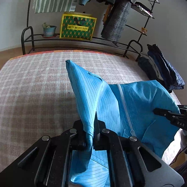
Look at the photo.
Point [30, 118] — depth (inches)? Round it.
Approximately 7 in.
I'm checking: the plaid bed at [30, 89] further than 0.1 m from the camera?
Yes.
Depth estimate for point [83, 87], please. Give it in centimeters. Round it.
Approximately 10 cm.
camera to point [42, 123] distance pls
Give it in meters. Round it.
Approximately 0.18 m.
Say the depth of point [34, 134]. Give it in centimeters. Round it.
Approximately 16 cm.
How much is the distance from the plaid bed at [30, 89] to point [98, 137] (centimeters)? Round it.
Approximately 26 cm.
